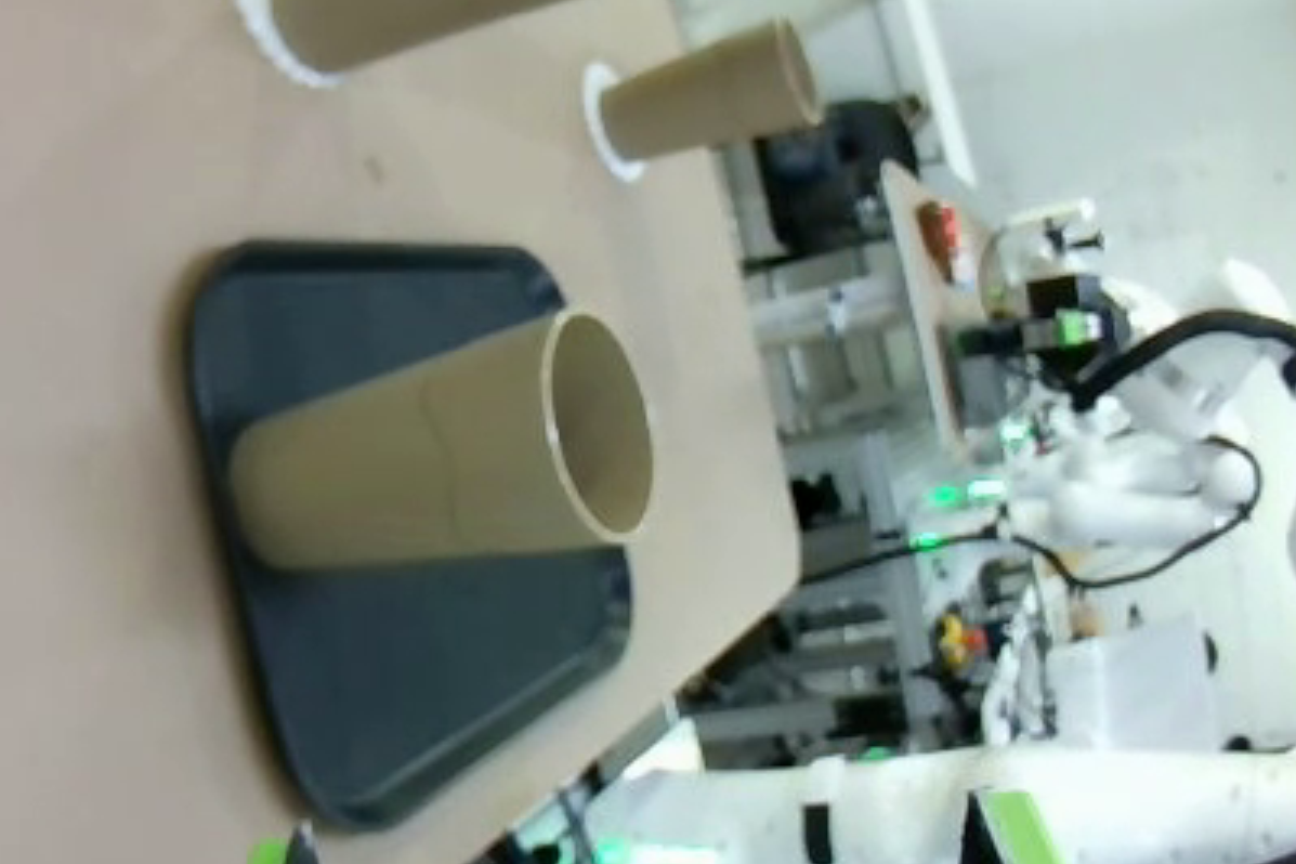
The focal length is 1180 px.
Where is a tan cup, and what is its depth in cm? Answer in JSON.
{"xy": [505, 443], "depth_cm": 39.2}
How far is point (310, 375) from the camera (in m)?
0.53
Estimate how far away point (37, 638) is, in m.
0.37
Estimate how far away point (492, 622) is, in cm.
62.3
